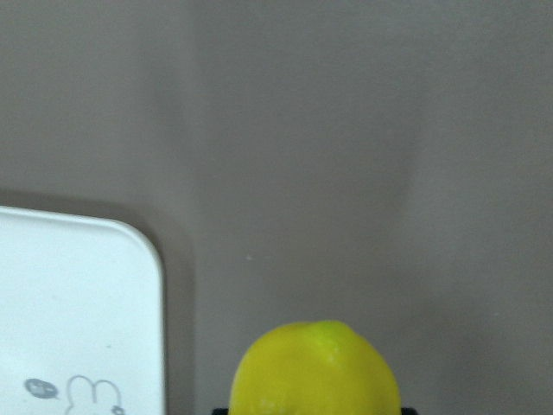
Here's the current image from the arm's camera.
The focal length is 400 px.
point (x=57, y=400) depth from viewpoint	29.1cm
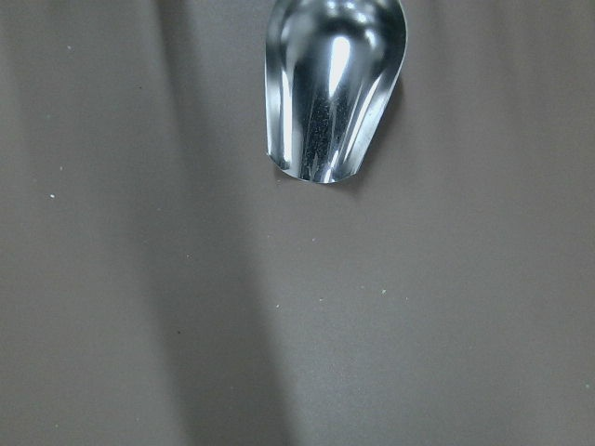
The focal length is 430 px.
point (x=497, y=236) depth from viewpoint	33.1cm
